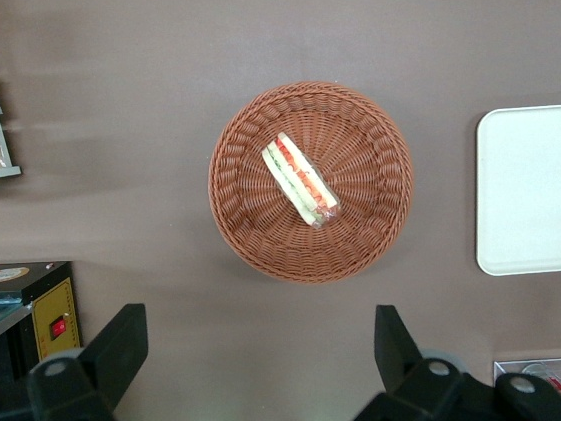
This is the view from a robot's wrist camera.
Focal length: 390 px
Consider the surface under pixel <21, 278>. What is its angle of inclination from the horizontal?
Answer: roughly 89 degrees
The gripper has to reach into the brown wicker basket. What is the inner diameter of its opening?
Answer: roughly 275 millimetres
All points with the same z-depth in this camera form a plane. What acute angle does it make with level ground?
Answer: roughly 12 degrees
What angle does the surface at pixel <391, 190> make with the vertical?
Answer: roughly 31 degrees
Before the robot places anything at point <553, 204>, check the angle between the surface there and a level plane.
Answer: roughly 0 degrees
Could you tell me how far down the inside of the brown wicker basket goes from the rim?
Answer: roughly 45 millimetres
